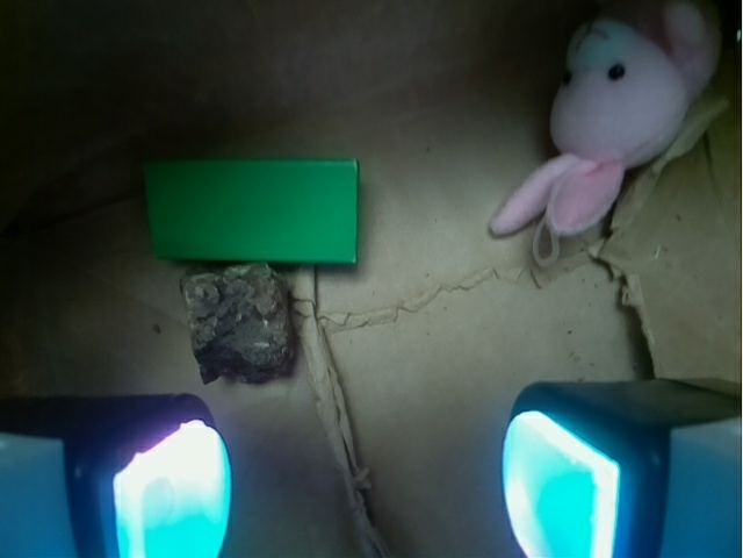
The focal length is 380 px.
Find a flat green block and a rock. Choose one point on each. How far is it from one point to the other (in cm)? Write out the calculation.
Flat green block: at (251, 209), depth ≈ 13.5 cm
Rock: at (239, 321), depth ≈ 12.8 cm
Offset across the image ≈ 3.9 cm
Depth offset = 13.5 − 12.8 = 0.7 cm
Total distance = √(offset across the image² + depth offset²) = √(3.9² + 0.7²) = 4.0 cm
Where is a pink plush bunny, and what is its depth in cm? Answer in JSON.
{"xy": [610, 109], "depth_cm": 10.6}
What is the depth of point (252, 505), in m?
0.140
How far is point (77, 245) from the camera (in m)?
0.162
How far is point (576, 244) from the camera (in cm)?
14.0
